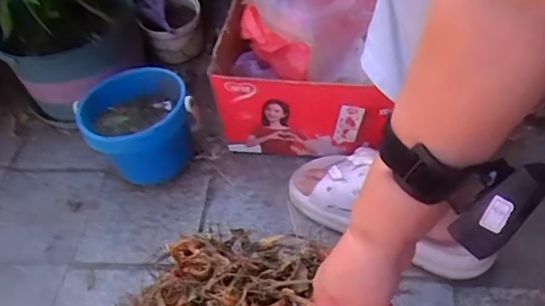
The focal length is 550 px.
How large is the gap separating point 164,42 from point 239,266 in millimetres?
498

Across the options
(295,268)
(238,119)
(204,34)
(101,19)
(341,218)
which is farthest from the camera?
(204,34)

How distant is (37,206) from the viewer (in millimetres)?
748

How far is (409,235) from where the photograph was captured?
0.383 metres

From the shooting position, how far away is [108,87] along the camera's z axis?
0.765 m

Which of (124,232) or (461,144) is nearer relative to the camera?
(461,144)

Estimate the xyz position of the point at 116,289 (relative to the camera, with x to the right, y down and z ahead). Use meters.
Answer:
(-0.185, 0.162, 0.645)

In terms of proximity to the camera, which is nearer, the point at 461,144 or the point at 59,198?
the point at 461,144

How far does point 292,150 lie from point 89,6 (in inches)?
16.51

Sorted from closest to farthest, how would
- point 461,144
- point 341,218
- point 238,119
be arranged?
point 461,144 → point 341,218 → point 238,119

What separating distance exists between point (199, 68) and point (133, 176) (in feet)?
0.878

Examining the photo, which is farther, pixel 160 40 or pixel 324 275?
pixel 160 40

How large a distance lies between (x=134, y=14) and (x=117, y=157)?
30.3cm

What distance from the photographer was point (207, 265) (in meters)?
0.543

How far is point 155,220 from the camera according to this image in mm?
718

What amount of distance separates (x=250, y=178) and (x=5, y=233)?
337 mm

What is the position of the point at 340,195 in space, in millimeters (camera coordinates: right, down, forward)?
(80, 50, 647)

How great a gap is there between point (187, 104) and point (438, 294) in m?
0.372

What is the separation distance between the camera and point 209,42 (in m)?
0.983

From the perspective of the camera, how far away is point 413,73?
34.1 cm

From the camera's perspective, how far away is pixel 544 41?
300 mm

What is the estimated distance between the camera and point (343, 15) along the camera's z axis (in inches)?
25.64

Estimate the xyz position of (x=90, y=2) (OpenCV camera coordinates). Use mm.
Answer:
(-293, -242, 879)
